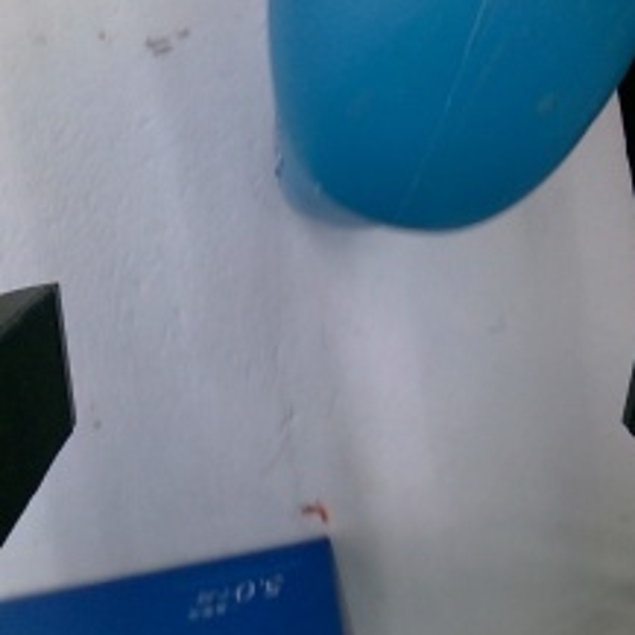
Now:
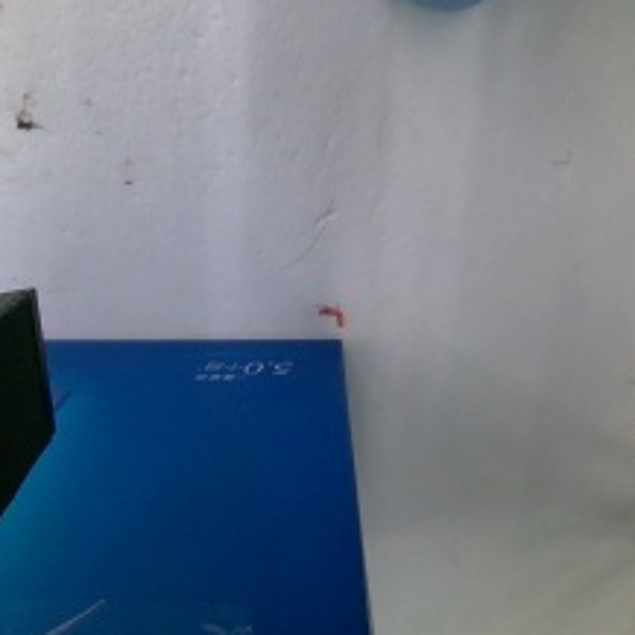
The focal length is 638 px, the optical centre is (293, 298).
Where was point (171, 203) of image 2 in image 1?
[140, 436]
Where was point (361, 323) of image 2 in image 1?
[345, 515]
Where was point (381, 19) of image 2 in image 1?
[302, 237]
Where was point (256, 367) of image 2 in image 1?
[247, 589]
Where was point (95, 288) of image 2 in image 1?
[78, 531]
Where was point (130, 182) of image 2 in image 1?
[98, 424]
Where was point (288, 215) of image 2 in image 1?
[253, 425]
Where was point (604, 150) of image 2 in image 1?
[533, 310]
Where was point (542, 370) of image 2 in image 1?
[533, 525]
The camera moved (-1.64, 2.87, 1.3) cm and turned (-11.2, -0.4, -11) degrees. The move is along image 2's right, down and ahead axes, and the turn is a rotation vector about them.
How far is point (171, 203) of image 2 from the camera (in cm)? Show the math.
Same point in image 1: (140, 436)
Lens distortion: small
Corrected for the turn = (140, 436) rotated by (11.2, 0.4, 11) degrees = (136, 279)
Disparity in y = 279 - 203 = 76 px
Pixels from centre = 279 - 298 = -19 px
Depth = (focal length * move down - pixels from centre * move ahead) / disparity = (638 * 2.87 - (-19) * 1.3) / 76 = (1831.06 - (-24.7)) / 76 = 1855.76 / 76 = 24.4 cm
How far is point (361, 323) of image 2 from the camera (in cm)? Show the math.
Same point in image 1: (345, 515)
Lens distortion: small
Corrected for the turn = (345, 515) rotated by (11.2, 0.4, 11) degrees = (318, 390)
Disparity in y = 390 - 323 = 67 px
Pixels from centre = 390 - 298 = 92 px
Depth = (focal length * move down - pixels from centre * move ahead) / disparity = (638 * 2.87 - 92 * 1.3) / 67 = (1831.06 - 119.6) / 67 = 1711.46 / 67 = 25.5 cm
